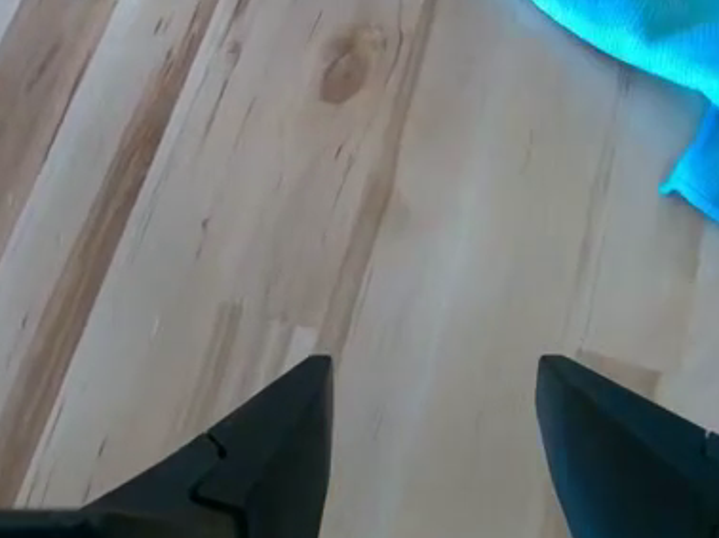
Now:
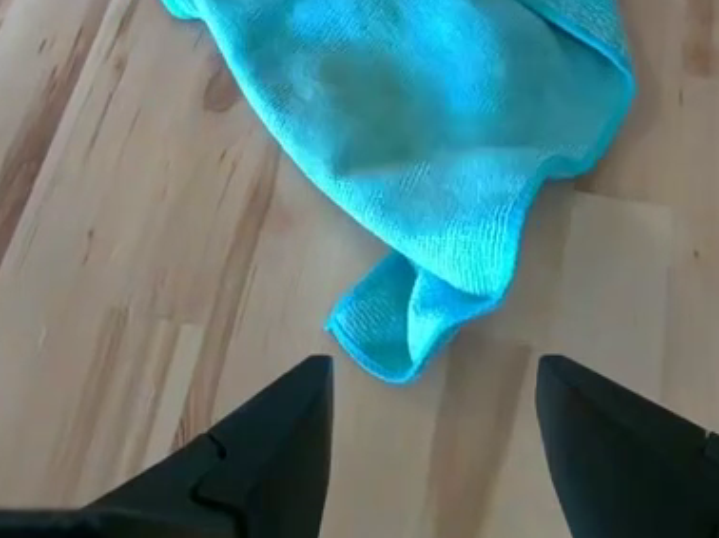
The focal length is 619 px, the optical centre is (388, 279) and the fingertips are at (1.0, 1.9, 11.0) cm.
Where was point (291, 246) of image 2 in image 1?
[410, 248]
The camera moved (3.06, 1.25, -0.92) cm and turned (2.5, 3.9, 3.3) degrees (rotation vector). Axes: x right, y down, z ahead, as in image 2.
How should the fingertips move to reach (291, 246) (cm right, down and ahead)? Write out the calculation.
Match in image 1: (410, 248)
Lens distortion: small
Corrected for the turn = (410, 248) rotated by (-2.5, -3.9, -3.3) degrees = (367, 275)
Disparity in x = 367 - 291 = 76 px
Pixels from centre = 367 - 388 = -21 px
Depth = (focal length * move right - pixels from centre * move ahead) / disparity = (619 * 3.06 - (-21) * (-0.92)) / 76 = (1894.14 - 19.32) / 76 = 1874.82 / 76 = 24.7 cm
Right of the camera = (x - centre x) * depth / focal length = (291 - 388) * 24.7 / 619 = -3.9 cm
Down from the camera = (y - centre y) * depth / focal length = (246 - 279) * 24.7 / 619 = -1.3 cm
Offset = (right, down, depth) - fingertips = (-3.9, -1.3, 24.7) - (1.0, 1.9, 11.0) = (-4.9, -3.2, 13.7) cm
Would closing now pinch that exact spot? no
